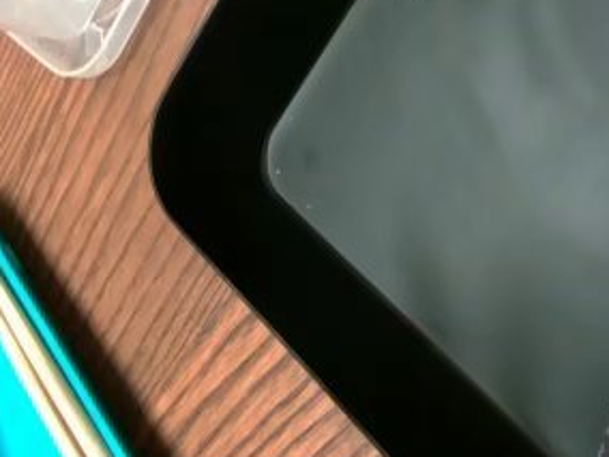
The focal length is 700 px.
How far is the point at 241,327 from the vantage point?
225 millimetres

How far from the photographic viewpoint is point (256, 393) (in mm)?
222

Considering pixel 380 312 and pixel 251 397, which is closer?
pixel 380 312

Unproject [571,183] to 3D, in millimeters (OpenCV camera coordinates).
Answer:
(64, -11, 171)

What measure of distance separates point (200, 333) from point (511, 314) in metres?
0.104

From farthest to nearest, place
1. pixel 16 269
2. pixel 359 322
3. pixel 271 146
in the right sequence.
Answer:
pixel 16 269, pixel 271 146, pixel 359 322

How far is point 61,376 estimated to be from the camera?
260 millimetres

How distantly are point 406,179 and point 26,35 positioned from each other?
161mm

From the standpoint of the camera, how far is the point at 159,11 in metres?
0.244

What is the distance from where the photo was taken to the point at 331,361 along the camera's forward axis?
0.172 metres

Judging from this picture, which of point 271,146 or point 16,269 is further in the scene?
point 16,269

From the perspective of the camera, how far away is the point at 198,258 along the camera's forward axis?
23.6 centimetres

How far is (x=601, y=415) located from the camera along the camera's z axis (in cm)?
16.9

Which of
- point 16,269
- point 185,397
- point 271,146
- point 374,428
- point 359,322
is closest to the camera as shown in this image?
point 374,428

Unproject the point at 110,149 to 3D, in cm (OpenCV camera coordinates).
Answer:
(-7.3, -3.0, 25.7)

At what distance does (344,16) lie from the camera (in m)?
0.202

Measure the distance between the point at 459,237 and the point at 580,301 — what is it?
33mm

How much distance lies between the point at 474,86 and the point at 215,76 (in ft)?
0.226

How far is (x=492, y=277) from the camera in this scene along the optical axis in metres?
0.182

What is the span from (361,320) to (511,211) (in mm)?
48

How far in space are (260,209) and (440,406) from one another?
0.246 feet

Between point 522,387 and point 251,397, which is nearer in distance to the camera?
point 522,387

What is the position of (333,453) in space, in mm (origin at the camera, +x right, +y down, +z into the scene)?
(8, 65, 208)
